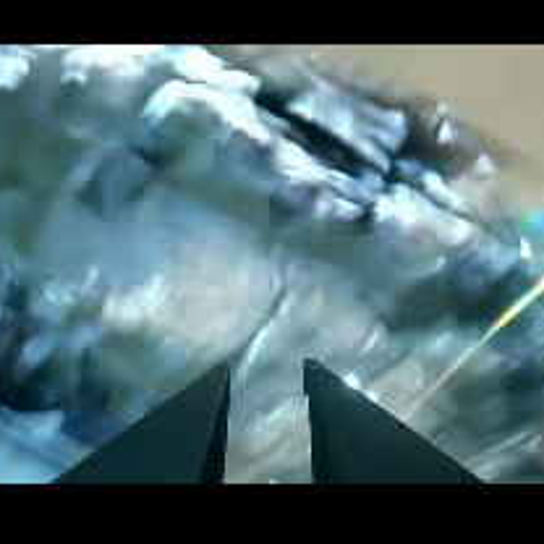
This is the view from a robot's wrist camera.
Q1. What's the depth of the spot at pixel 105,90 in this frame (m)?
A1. 0.188

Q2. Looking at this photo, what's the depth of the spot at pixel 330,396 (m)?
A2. 0.138

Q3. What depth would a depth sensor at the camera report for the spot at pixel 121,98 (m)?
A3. 0.188

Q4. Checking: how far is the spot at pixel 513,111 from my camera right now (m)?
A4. 0.176

